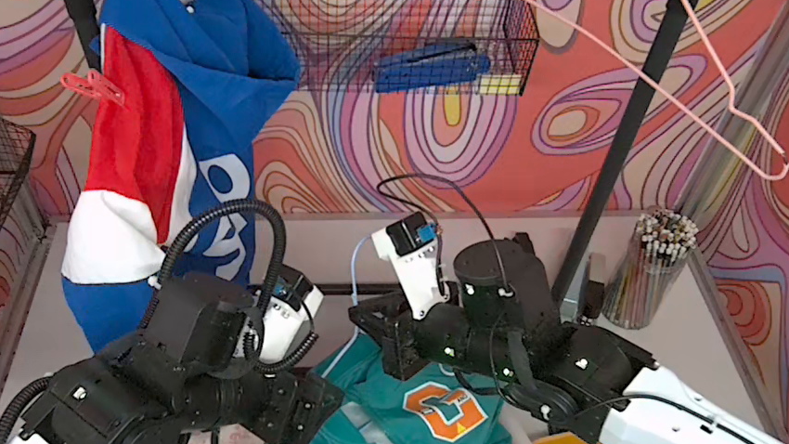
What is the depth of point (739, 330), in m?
1.13
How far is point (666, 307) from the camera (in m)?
1.06
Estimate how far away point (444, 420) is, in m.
0.76
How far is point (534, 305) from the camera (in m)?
0.53
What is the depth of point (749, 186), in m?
1.10
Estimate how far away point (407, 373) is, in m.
0.64
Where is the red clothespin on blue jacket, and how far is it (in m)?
(94, 86), 0.543 m
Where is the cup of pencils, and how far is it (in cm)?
(662, 241), 94.7 cm
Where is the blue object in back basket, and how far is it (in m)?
(443, 62), 0.921 m
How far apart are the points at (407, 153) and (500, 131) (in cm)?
15.9
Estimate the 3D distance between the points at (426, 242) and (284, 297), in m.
0.14
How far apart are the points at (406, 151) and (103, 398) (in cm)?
81.2
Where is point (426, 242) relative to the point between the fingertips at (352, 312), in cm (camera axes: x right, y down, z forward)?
6.5, -6.8, -10.0
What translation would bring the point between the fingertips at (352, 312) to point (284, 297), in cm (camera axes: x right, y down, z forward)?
-6.2, -1.8, -13.6
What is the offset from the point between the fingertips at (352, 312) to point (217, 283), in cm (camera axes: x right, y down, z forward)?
-11.1, -3.0, -18.7
